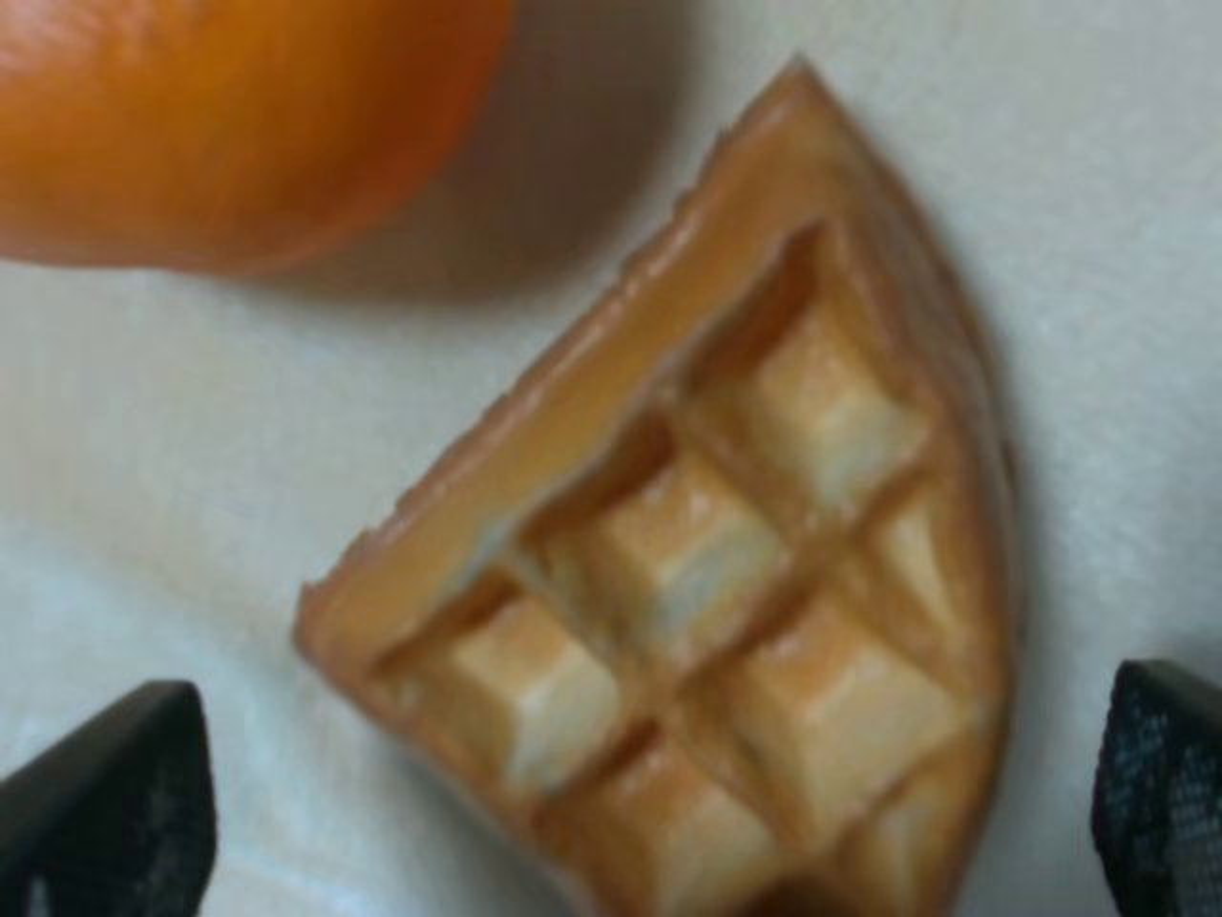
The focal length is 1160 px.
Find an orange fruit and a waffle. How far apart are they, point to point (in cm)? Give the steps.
Orange fruit: pixel (230, 115), depth: about 9.8 cm
Waffle: pixel (726, 612), depth: about 11.0 cm
Gap in the image plane: about 6.1 cm
Depth gap = 11.0 - 9.8 = 1.2 cm
Total distance = sqrt(gap in the image plane^2 + depth gap^2) = sqrt(6.1^2 + 1.2^2) = 6.2 cm
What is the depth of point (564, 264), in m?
0.137
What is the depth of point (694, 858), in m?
0.116
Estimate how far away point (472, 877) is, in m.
0.158
